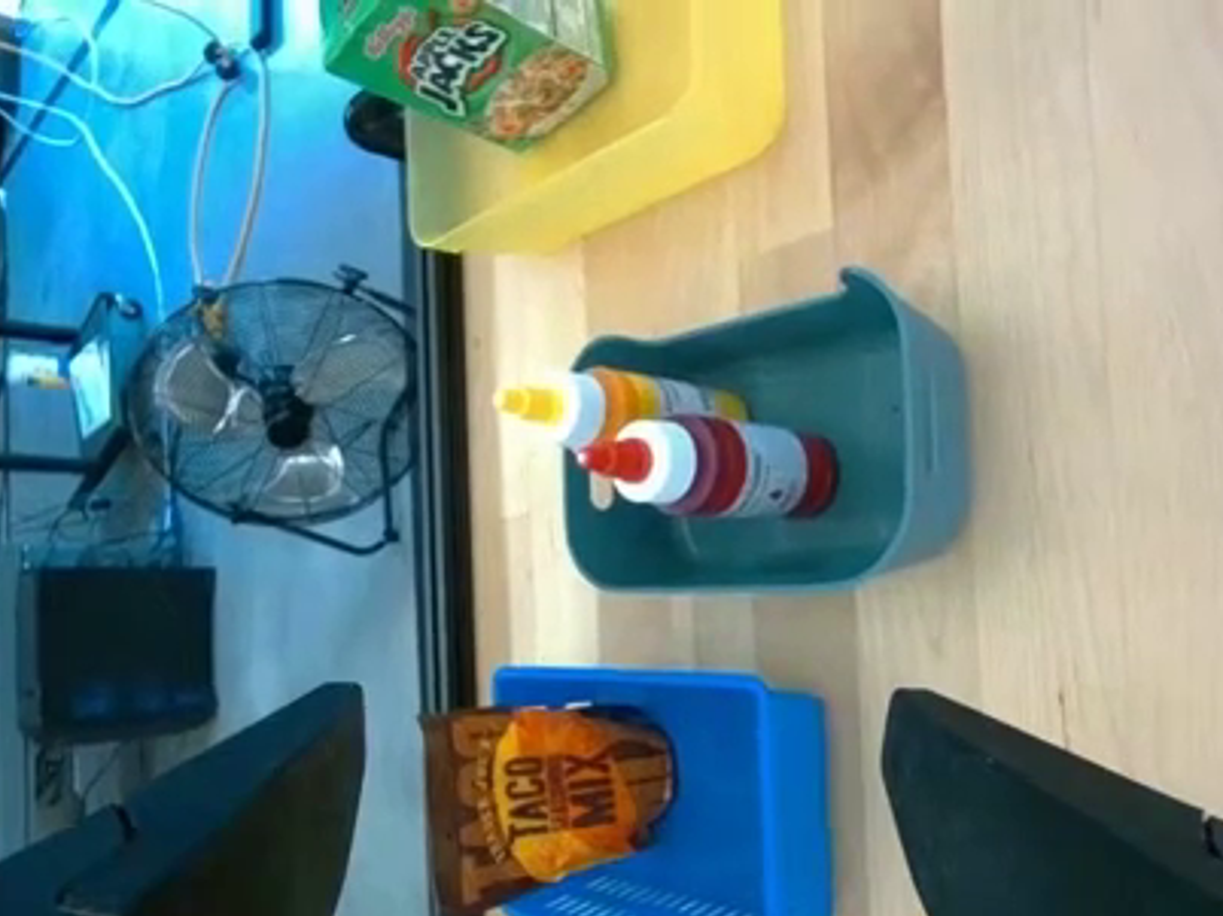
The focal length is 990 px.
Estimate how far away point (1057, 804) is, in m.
0.08
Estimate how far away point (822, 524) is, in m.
0.38
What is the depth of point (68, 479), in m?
3.44
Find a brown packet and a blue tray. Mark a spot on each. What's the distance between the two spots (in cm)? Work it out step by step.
Brown packet: at (552, 780), depth ~ 40.9 cm
Blue tray: at (707, 908), depth ~ 41.4 cm
Difference across the image ~ 8.6 cm
Depth difference = 41.4 - 40.9 = 0.5 cm
Distance = sqrt(difference across the image**2 + depth difference**2) = sqrt(8.6**2 + 0.5**2) = 8.6 cm
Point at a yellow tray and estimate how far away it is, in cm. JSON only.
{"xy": [686, 117], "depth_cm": 37.1}
